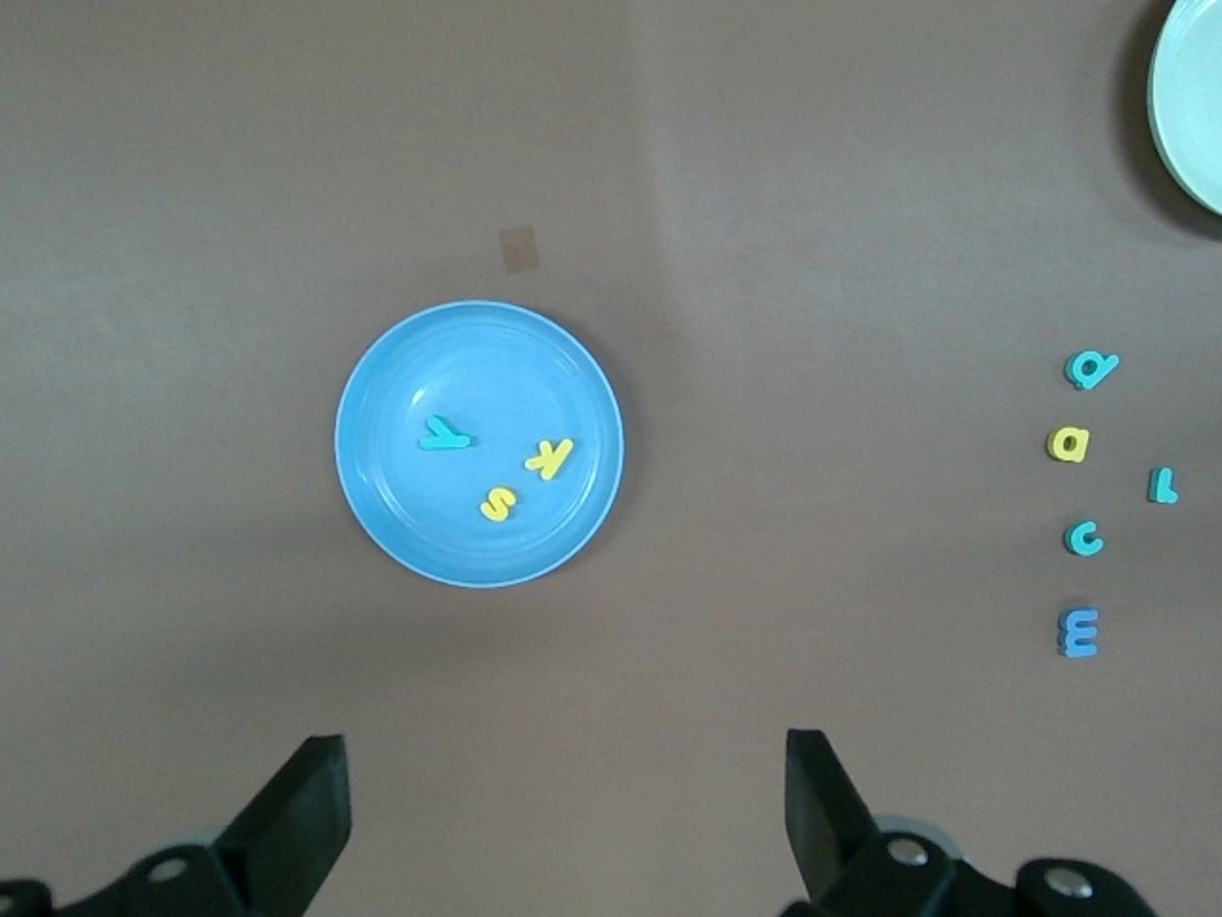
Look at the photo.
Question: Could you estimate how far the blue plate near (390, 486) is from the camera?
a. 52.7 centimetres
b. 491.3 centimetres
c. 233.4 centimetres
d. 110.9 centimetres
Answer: a. 52.7 centimetres

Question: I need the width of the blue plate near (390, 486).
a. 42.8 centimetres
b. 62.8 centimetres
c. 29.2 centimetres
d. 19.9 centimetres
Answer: d. 19.9 centimetres

